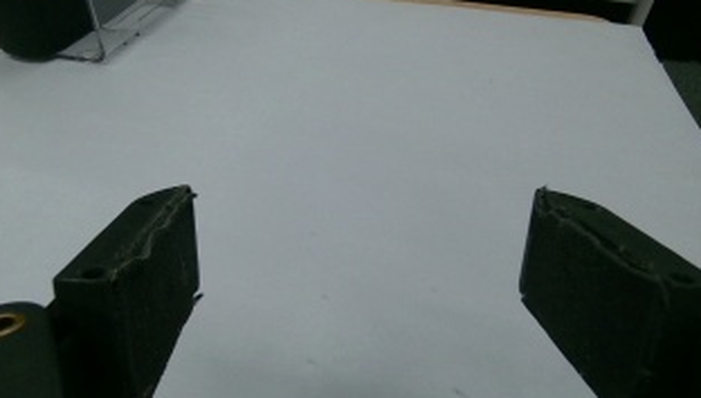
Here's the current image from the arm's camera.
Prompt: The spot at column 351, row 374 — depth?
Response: approx. 15.4 centimeters

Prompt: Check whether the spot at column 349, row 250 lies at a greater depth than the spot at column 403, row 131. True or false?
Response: false

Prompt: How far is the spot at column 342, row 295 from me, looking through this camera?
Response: approx. 17.7 centimeters

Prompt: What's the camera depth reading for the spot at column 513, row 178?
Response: approx. 23.2 centimeters

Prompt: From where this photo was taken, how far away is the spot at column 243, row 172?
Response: approx. 22.7 centimeters

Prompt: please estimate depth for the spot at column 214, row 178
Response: approx. 22.2 centimeters

